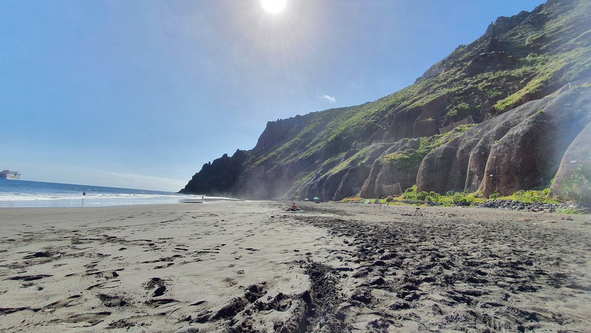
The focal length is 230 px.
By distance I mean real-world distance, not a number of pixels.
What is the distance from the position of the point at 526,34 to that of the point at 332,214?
78.5 meters

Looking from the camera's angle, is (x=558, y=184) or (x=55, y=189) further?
(x=55, y=189)

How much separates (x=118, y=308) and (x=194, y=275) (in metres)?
1.24

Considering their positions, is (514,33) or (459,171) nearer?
(459,171)

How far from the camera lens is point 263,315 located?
272cm

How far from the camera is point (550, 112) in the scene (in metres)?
20.6

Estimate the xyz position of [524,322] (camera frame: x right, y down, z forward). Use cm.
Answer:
(260, 177, 260)

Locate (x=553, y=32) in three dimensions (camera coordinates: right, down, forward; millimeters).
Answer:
(55776, -29044, 49500)

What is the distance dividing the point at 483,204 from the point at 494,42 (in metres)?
62.2

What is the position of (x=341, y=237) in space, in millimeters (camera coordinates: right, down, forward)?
(1531, 2360, 7633)

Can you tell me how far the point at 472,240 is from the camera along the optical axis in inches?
273

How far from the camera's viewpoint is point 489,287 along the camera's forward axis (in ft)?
11.7

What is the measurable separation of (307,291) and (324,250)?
2568 millimetres

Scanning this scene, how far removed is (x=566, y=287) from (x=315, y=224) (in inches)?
332

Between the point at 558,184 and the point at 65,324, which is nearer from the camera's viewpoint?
the point at 65,324

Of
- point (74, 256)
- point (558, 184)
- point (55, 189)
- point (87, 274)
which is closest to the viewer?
point (87, 274)

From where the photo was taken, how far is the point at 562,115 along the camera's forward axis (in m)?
19.8

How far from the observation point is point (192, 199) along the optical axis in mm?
48594

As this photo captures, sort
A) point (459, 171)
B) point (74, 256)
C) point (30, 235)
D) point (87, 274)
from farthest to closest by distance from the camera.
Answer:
1. point (459, 171)
2. point (30, 235)
3. point (74, 256)
4. point (87, 274)

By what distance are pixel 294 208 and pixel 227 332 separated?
18.9m

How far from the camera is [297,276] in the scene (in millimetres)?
4035

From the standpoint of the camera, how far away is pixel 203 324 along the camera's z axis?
2.50 metres

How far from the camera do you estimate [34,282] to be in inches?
142
